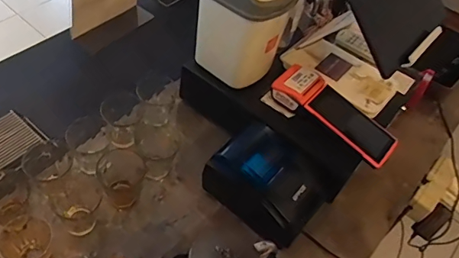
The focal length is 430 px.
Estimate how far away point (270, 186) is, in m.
0.669
